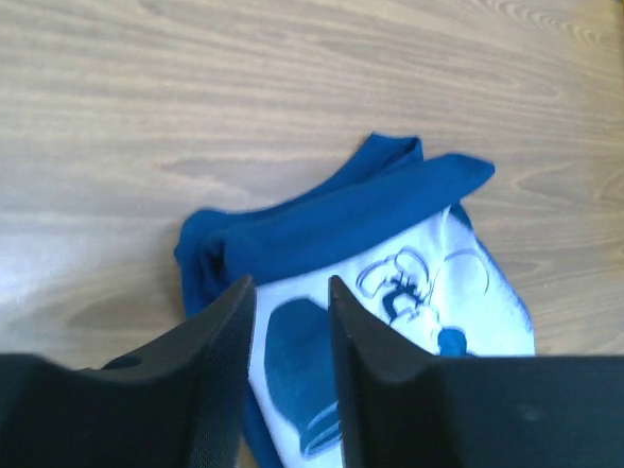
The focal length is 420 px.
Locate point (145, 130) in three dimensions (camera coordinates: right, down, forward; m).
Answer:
(-0.089, -0.055, 0.220)

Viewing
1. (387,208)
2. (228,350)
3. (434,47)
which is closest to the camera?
(228,350)

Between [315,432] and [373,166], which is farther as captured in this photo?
[373,166]

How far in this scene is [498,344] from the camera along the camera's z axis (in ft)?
0.827

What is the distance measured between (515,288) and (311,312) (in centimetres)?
21.1

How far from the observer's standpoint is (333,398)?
0.211m

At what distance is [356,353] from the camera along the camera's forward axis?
0.080 meters

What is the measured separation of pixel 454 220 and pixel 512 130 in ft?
0.500

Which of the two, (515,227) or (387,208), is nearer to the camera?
(387,208)

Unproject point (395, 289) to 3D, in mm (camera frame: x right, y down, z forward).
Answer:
(48, 32, 243)

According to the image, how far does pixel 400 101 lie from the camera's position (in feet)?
1.017

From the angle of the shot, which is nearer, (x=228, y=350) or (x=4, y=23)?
(x=228, y=350)

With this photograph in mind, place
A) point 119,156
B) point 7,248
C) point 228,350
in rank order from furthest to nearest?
point 119,156, point 7,248, point 228,350

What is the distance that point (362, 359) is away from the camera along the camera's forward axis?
7.5 cm

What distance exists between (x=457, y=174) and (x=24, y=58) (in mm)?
244

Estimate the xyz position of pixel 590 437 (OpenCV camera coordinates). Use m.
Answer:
(0.020, 0.014, 0.029)

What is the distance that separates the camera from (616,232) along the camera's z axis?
43.4 cm

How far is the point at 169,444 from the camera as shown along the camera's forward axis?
6.4cm

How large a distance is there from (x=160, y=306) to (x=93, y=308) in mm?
31

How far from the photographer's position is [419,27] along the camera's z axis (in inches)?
13.00

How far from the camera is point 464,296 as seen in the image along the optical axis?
256 mm

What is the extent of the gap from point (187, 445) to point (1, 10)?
0.746ft

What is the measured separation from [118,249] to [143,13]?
0.433 ft
